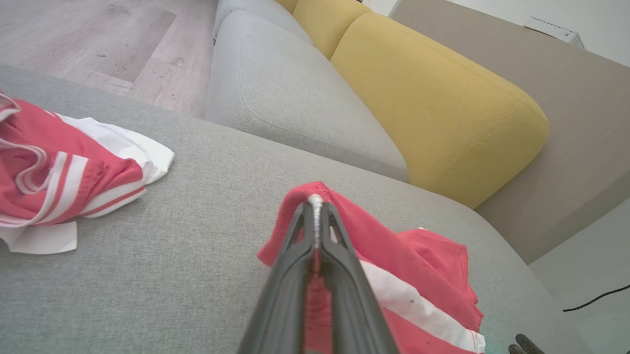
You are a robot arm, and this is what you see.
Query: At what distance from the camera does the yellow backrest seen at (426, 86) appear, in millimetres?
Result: Roughly 888 mm from the viewpoint.
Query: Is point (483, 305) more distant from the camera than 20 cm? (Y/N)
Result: Y
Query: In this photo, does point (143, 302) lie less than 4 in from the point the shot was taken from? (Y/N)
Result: N
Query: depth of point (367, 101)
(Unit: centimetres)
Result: Point (367, 101) sits about 114.5 cm away.
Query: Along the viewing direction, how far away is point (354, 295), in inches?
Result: That's 2.5 in.
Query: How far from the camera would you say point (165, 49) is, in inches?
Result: Estimated at 53.4 in.
